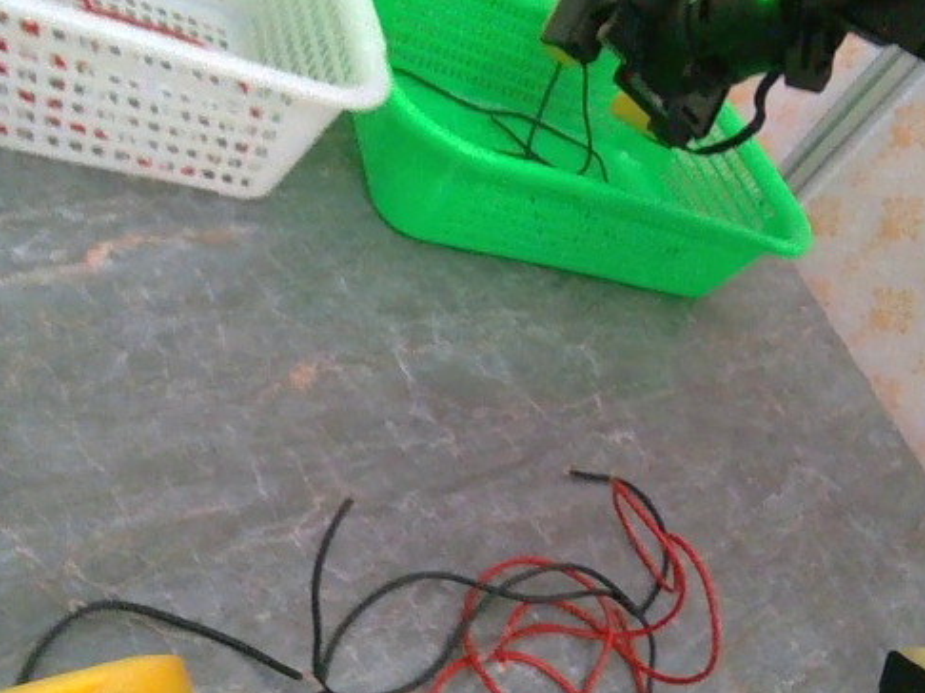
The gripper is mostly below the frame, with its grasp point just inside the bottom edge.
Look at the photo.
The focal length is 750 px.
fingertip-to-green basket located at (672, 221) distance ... 44.5 centimeters.
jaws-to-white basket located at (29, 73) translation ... Left by 21.8 centimeters, up by 6.5 centimeters, forward by 28.0 centimeters.
